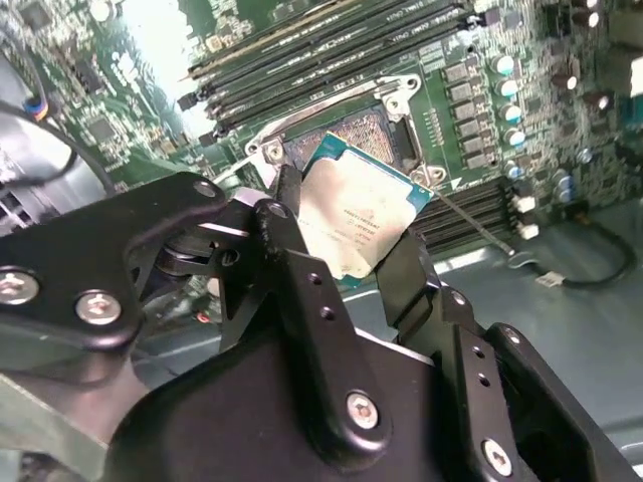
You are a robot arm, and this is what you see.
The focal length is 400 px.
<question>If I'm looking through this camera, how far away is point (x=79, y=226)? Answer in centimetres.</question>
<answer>7.2 cm</answer>
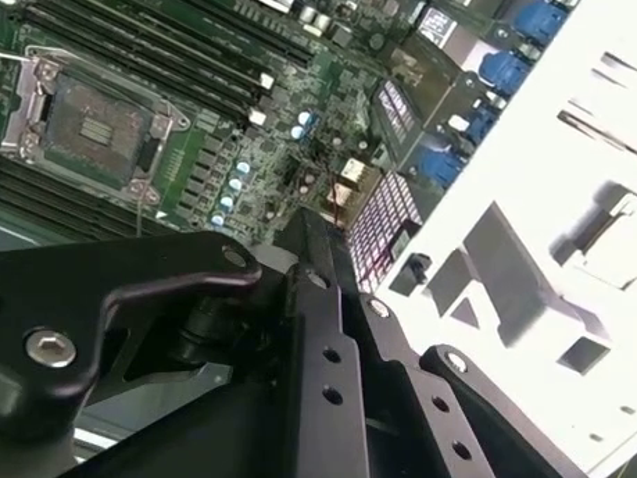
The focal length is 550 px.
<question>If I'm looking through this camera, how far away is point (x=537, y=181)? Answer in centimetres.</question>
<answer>37.8 cm</answer>
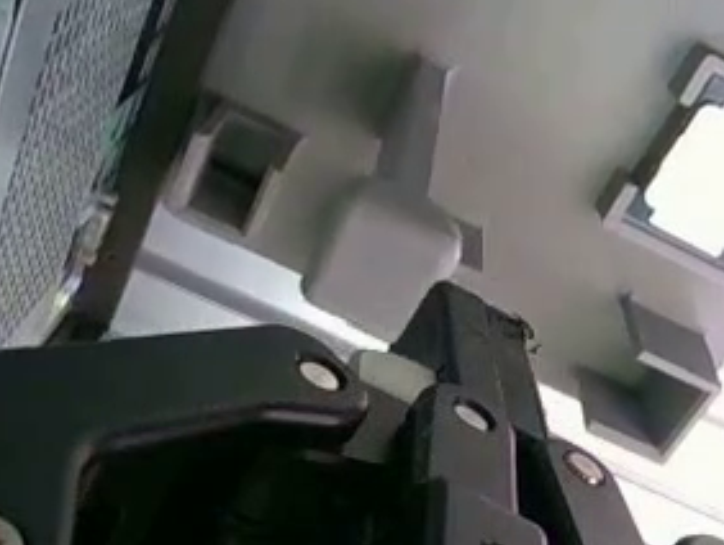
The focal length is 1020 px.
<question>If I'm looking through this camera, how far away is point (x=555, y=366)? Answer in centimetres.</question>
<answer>38.9 cm</answer>
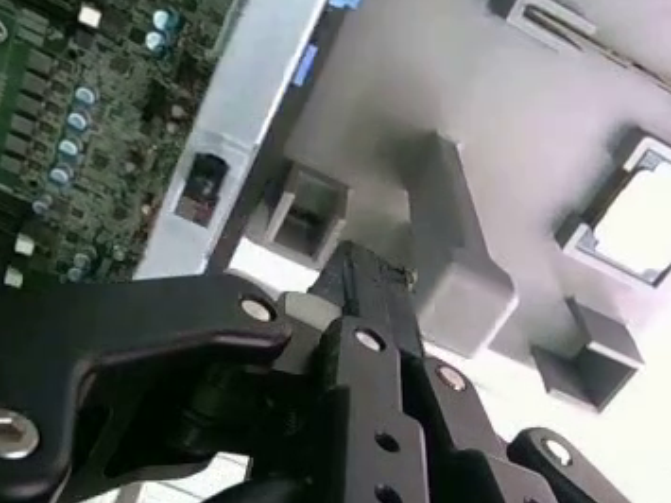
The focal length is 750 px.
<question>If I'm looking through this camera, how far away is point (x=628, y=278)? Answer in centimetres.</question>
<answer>37.3 cm</answer>
